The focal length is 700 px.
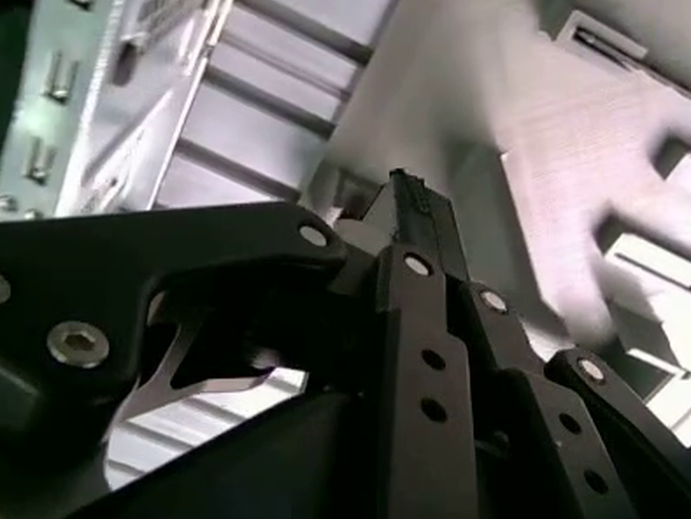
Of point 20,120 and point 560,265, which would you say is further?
point 560,265

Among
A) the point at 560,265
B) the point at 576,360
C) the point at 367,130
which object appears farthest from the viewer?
the point at 560,265

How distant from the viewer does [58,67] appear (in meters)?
0.15

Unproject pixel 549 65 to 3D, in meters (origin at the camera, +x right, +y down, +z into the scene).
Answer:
(0.090, -0.085, 0.304)

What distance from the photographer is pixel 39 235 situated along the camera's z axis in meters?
0.09

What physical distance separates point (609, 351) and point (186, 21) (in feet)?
0.94

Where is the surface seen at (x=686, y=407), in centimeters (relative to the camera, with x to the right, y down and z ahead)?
(20.5, 8.9, 41.1)

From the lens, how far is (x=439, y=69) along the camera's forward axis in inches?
12.13

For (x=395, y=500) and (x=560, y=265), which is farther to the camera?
(x=560, y=265)

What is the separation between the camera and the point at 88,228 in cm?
9.4

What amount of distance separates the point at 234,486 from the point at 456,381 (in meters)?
0.04

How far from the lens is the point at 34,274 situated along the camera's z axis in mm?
83

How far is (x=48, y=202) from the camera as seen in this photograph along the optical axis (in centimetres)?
16.4

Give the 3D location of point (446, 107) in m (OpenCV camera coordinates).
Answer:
(0.046, -0.069, 0.317)

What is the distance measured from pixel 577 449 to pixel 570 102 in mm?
251

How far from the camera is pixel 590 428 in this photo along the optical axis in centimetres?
9.7

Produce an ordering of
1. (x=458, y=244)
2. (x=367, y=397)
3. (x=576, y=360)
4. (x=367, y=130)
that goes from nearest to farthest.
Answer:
(x=367, y=397) → (x=576, y=360) → (x=458, y=244) → (x=367, y=130)

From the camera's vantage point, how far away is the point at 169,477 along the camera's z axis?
70 millimetres

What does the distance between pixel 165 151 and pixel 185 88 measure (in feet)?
0.11

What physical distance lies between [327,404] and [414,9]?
9.56 inches

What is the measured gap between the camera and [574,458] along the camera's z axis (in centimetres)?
8.8

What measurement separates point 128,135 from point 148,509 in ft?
0.51

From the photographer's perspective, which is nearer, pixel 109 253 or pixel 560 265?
pixel 109 253
